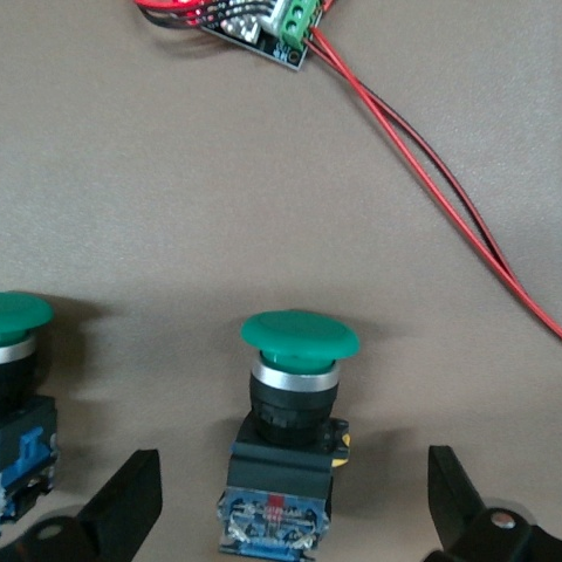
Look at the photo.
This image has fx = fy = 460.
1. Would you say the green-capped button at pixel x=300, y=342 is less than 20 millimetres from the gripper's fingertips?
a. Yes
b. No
b.
